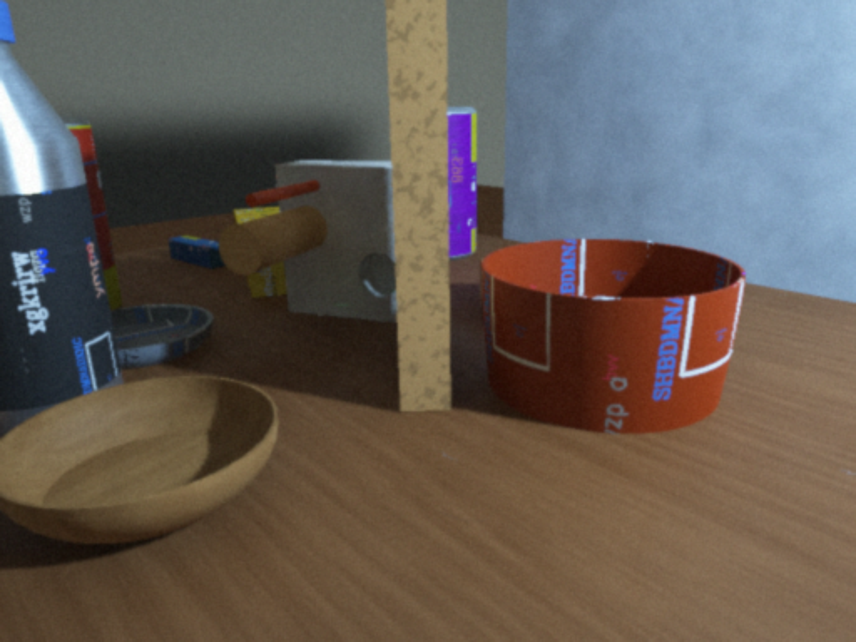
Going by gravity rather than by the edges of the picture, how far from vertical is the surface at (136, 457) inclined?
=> About 90°.
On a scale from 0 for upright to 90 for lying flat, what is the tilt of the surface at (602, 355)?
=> About 3°.
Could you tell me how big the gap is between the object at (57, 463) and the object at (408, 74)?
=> About 5.6 centimetres.
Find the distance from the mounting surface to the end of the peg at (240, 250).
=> About 6.7 centimetres.
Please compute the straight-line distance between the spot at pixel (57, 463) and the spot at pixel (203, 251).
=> About 32.4 centimetres.
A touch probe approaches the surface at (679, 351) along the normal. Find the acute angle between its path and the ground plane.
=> About 3°.
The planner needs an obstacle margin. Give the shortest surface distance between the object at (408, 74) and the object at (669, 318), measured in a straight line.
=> About 1.6 centimetres.
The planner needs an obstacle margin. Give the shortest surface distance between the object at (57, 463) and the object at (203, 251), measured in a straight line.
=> About 28.6 centimetres.
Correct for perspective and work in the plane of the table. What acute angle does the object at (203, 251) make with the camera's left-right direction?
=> About 41°.
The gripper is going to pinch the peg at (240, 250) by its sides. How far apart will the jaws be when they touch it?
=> About 2.6 centimetres.
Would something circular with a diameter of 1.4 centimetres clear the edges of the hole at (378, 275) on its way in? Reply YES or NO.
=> YES.
